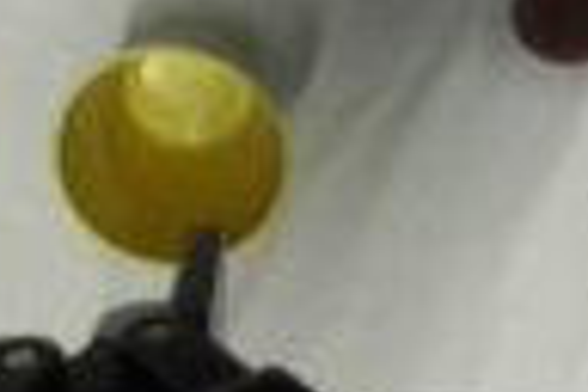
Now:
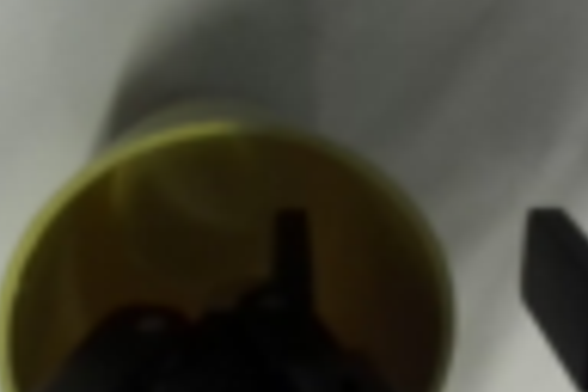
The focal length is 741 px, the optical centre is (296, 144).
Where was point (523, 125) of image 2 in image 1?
[383, 33]
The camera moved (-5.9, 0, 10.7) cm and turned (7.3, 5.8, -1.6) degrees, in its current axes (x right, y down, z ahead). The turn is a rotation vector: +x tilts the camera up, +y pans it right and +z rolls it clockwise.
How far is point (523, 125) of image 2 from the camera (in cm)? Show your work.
In image 1: (383, 33)
Lens distortion: small
With the camera's turn undone = (383, 33) rotated by (-7.3, -5.8, 1.6) degrees = (309, 130)
Shift in x = 309 − 523 = -214 px
Pixels from centre = 309 − 296 = 13 px
Depth = (focal length × move right − pixels from centre × move ahead) / shift = (741 × (-5.9) − 13 × 10.7) / (-214) = (-4371.9 − 139.1) / (-214) = -4511 / (-214) = 21.1 cm
